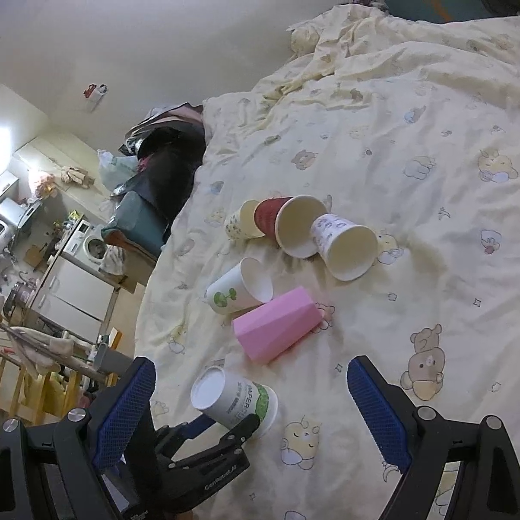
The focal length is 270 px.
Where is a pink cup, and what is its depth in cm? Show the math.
Position in the image: (267, 330)
Endpoints: (242, 346), (314, 303)
Apparent span = √((314 - 242)² + (346 - 303)²) = 84 px
Real span ≈ 9.5 cm
Distance = focal length · real span / apparent span = 270 · 9.5 / 84 = 30.5 cm
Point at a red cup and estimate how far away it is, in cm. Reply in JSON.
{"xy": [267, 209], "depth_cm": 37.9}
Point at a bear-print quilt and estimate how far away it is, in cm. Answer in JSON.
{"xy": [455, 139], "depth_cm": 25.6}
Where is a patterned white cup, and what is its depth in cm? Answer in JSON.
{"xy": [347, 244], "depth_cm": 27.8}
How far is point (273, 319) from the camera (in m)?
0.296
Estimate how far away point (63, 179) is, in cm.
240.8
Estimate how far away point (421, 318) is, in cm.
22.2
